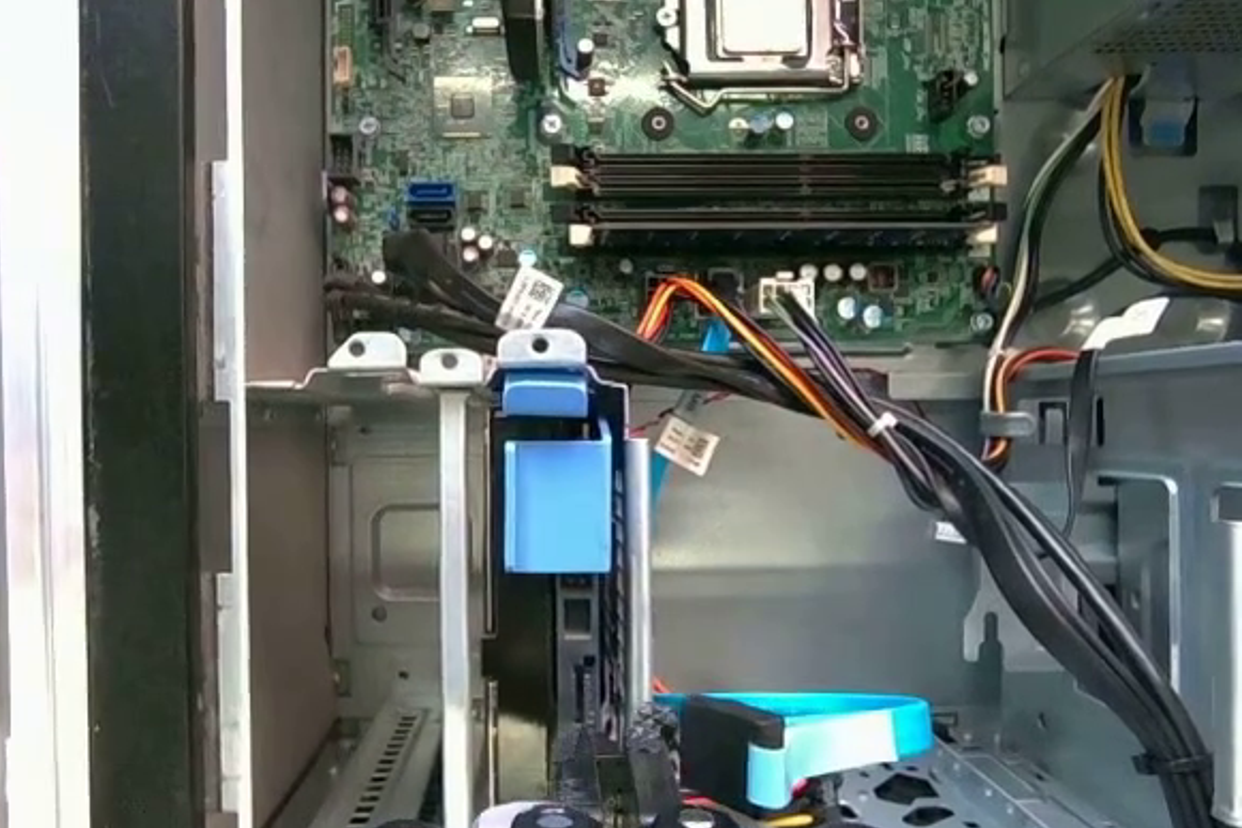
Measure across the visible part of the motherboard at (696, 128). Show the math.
True size ~ 24.3 cm
Opposite edges: (330, 128), (995, 128)
Size in the image = 995 - 330 = 665 px
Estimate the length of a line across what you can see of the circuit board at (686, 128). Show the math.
True size ~ 24.1 cm
Opposite edges: (332, 128), (992, 128)
Size in the image = 992 - 332 = 660 px
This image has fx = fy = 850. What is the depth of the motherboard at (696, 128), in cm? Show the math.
Distance = focal length * true size / size in the image = 850 * 24.3 / 665 = 31.1 cm
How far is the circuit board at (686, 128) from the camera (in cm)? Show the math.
Distance = focal length * true size / size in the image = 850 * 24.1 / 660 = 31.0 cm
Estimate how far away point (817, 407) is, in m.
0.256
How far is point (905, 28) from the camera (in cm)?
30.9
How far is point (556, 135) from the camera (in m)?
0.305
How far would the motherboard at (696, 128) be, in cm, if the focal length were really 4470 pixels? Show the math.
Distance = focal length * true size / size in the image = 4470 * 24.3 / 665 = 163.3 cm
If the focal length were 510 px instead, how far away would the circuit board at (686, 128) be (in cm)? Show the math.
Distance = focal length * true size / size in the image = 510 * 24.1 / 660 = 18.6 cm
